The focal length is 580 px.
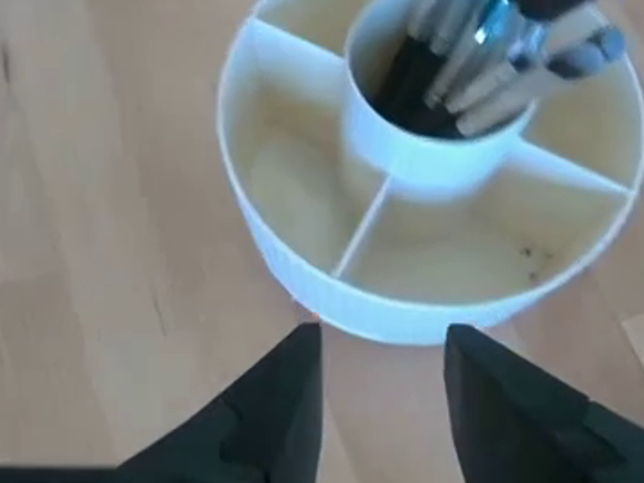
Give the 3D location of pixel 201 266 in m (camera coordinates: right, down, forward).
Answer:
(-0.063, 0.013, 0.307)

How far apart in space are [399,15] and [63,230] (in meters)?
0.207

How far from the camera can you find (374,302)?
0.197 m

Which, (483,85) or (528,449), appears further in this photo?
(483,85)

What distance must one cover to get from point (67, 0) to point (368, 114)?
0.260m

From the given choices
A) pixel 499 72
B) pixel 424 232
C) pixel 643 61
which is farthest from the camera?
pixel 643 61

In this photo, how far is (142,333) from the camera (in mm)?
295

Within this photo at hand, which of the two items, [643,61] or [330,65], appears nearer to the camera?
[330,65]

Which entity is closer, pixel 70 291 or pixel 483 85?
pixel 483 85

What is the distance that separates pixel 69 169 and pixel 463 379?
28.9 cm

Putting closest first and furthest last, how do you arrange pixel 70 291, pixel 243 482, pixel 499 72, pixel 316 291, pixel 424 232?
pixel 243 482 → pixel 499 72 → pixel 316 291 → pixel 424 232 → pixel 70 291

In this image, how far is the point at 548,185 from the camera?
226 millimetres

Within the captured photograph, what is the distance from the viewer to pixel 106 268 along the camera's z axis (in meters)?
0.306

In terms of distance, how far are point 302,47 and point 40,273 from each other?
18.5 cm

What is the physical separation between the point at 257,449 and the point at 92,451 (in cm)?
24.8

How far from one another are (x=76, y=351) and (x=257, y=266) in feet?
0.325

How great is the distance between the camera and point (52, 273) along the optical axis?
0.305 m

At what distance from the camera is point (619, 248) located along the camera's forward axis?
0.310 meters

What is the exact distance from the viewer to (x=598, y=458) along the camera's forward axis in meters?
0.060

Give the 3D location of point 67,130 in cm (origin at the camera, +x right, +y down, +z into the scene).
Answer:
(-14.3, -6.2, 33.3)

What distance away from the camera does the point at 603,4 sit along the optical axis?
365mm

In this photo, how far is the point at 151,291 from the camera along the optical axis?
302mm

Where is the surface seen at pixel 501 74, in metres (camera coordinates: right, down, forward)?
(0.055, -0.051, 0.181)
